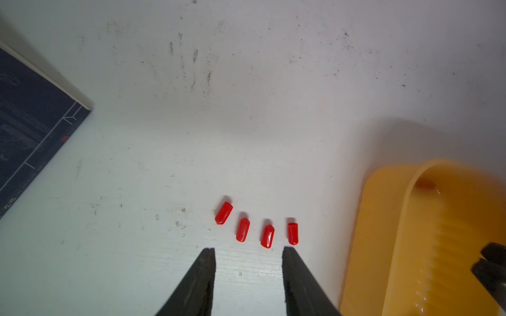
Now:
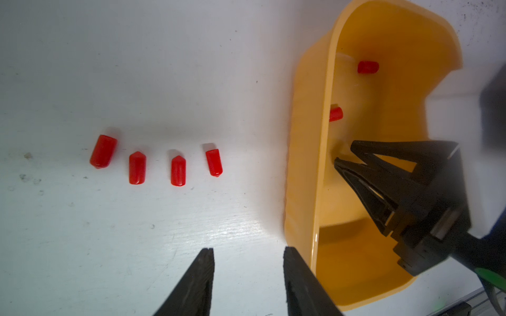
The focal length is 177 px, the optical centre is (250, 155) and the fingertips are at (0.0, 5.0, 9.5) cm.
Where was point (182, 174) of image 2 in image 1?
[270, 239]
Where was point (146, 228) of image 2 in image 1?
[236, 274]
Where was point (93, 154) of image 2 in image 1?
[217, 214]
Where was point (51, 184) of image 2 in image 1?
[189, 230]
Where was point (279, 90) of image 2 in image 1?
[347, 184]
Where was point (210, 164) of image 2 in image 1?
[290, 235]
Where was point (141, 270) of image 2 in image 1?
[225, 307]
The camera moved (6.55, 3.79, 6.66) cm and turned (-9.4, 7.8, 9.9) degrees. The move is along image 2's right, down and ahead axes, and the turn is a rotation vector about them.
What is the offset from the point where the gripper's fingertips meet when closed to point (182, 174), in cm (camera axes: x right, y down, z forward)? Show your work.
Same point in image 1: (270, 239)
Lens distortion: small
Corrected for the turn = (270, 239) rotated by (9.4, -7.8, -9.9) degrees = (256, 203)
Parallax in x = 256 - 182 = 74 px
Pixels from centre = 256 - 250 = 6 px
Depth = (focal length * move right - pixels from centre * move ahead) / parallax = (177 * 6.55 - 6 * 6.66) / 74 = (1159.35 - 39.96) / 74 = 1119.39 / 74 = 15.1 cm
Right of the camera = (x - centre x) * depth / focal length = (182 - 250) * 15.1 / 177 = -5.8 cm
Down from the camera = (y - centre y) * depth / focal length = (174 - 155) * 15.1 / 177 = 1.6 cm
Offset = (right, down, depth) - fingertips = (-5.8, 1.6, 15.1) - (0.0, 5.0, 9.5) = (-5.8, -3.4, 5.6) cm
If I closed now, would that point be between the fingertips? no
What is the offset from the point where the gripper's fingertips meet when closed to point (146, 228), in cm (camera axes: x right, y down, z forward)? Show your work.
Same point in image 1: (236, 274)
Lens distortion: small
Corrected for the turn = (236, 274) rotated by (9.4, -7.8, -9.9) degrees = (231, 239)
Parallax in x = 231 - 146 = 85 px
Pixels from centre = 231 - 250 = -19 px
Depth = (focal length * move right - pixels from centre * move ahead) / parallax = (177 * 6.55 - (-19) * 6.66) / 85 = (1159.35 - (-126.54)) / 85 = 1285.89 / 85 = 15.1 cm
Right of the camera: about -8.8 cm
Down from the camera: about 5.9 cm
Offset = (right, down, depth) - fingertips = (-8.8, 5.9, 15.1) - (0.0, 5.0, 9.5) = (-8.8, 0.9, 5.6) cm
If I closed now, would that point be between the fingertips? no
